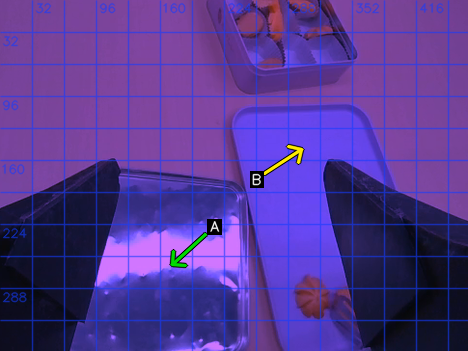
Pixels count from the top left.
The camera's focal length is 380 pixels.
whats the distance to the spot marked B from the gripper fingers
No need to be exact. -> 15 inches
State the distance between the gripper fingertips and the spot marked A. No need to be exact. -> 11 inches
